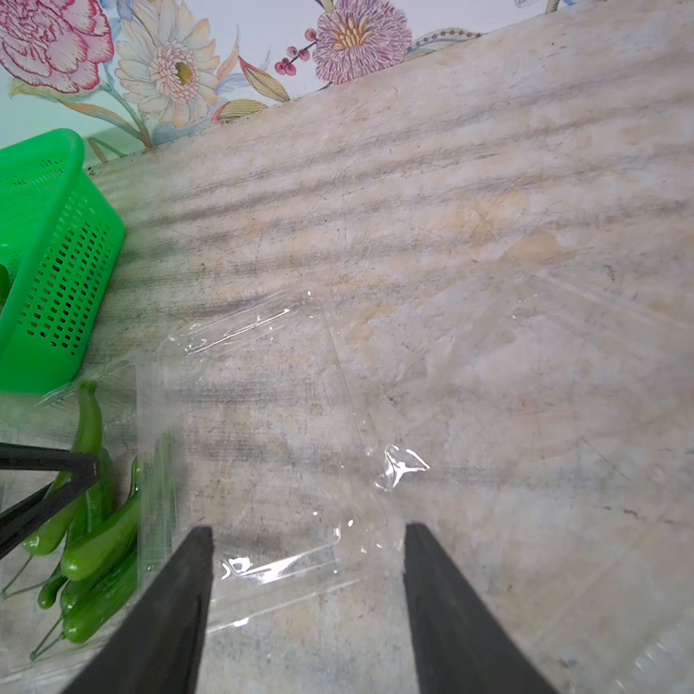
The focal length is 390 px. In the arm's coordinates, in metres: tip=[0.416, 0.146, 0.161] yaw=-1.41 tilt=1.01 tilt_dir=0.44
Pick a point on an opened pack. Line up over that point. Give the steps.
Opened pack: at (263, 385)
Going straight down, the gripper lands at: (416, 556)
Offset right in the picture ≈ -0.102 m
Offset up in the picture ≈ 0.108 m
Picture right, in the arm's axes = (cos(yaw), sin(yaw)) = (cos(-1.41), sin(-1.41)) = (0.160, -0.987)
Picture up, in the arm's axes = (-sin(yaw), cos(yaw)) = (0.987, 0.160)
Move = offset right · picture right + offset up · picture up = -0.102 · (0.160, -0.987) + 0.108 · (0.987, 0.160) = (0.090, 0.118) m
New position = tip + move = (0.416, 0.146) + (0.090, 0.118) = (0.506, 0.264) m
Length of the move = √(0.090² + 0.118²) = 0.148 m
Already lined up (within 0.02 m)? 0.148 ≥ 0.02, so no
